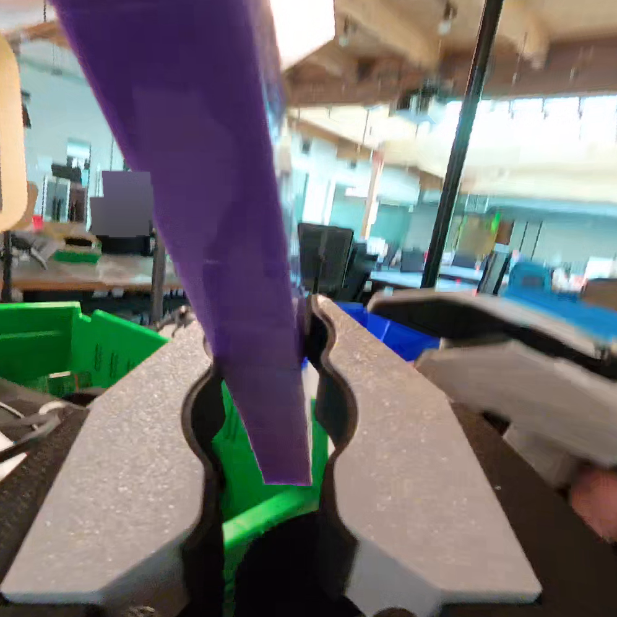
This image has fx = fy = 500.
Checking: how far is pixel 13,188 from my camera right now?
about 56.5 centimetres
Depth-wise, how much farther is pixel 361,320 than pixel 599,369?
about 88.1 centimetres
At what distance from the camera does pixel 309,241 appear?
about 232.8 centimetres
